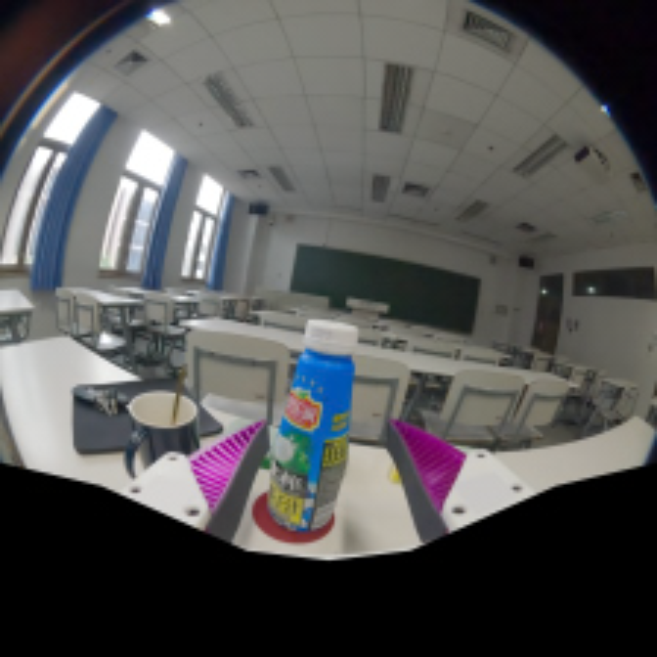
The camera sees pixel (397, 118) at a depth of 5.9ft.
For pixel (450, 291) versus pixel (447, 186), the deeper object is pixel (450, 291).
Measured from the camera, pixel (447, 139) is 6.2ft away.
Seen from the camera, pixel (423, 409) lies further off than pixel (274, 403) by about 1.4ft.
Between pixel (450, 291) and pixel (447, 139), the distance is 13.1ft.
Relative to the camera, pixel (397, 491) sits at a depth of 1.0ft.
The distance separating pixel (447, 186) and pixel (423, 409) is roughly 10.6ft.
